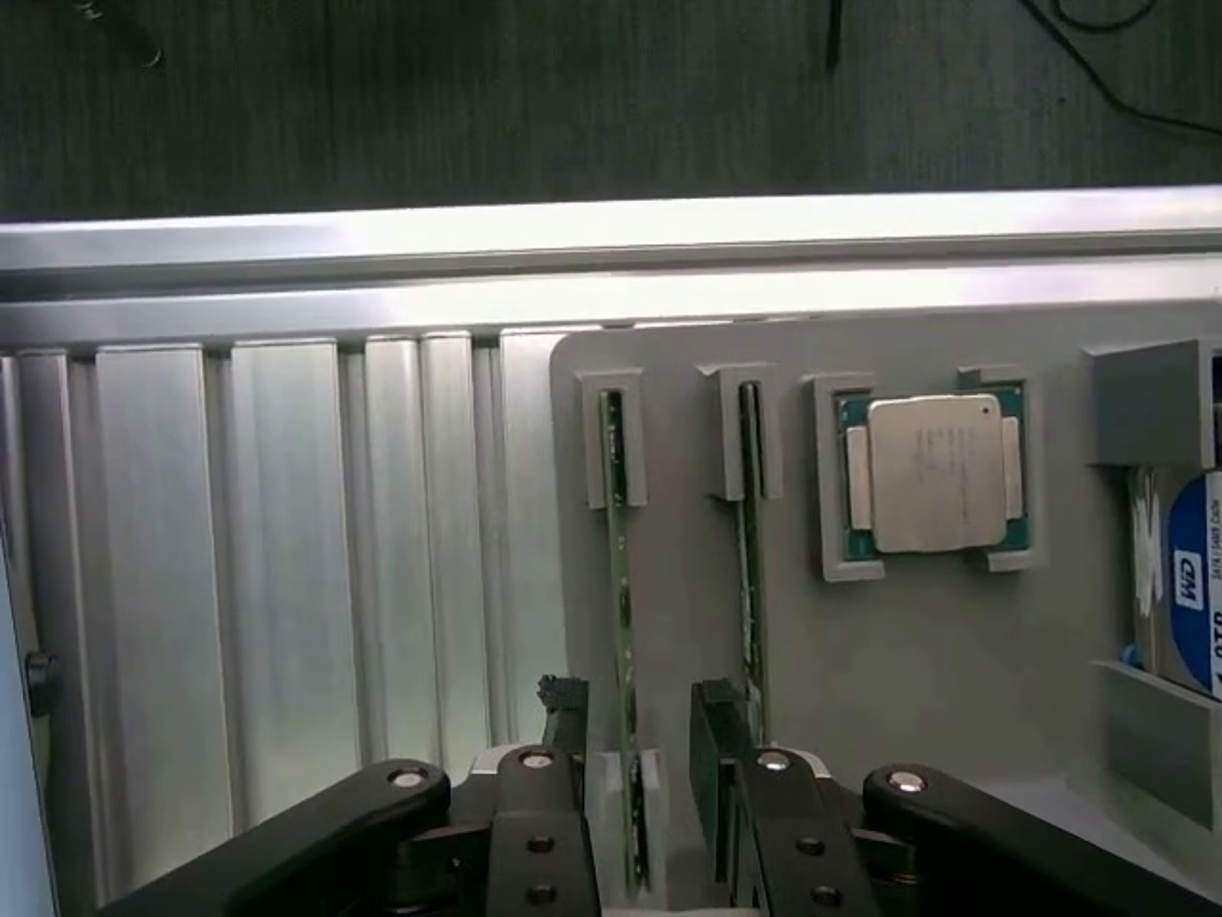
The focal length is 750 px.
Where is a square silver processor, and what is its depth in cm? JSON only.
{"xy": [934, 474], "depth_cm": 20.8}
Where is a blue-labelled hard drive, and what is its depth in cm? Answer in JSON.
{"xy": [1188, 610], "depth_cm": 19.9}
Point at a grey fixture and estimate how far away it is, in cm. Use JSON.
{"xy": [900, 686], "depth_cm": 22.3}
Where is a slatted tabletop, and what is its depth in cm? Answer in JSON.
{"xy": [287, 575], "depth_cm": 22.2}
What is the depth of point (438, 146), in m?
1.055
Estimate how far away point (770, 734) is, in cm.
21.7
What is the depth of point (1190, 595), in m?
0.199
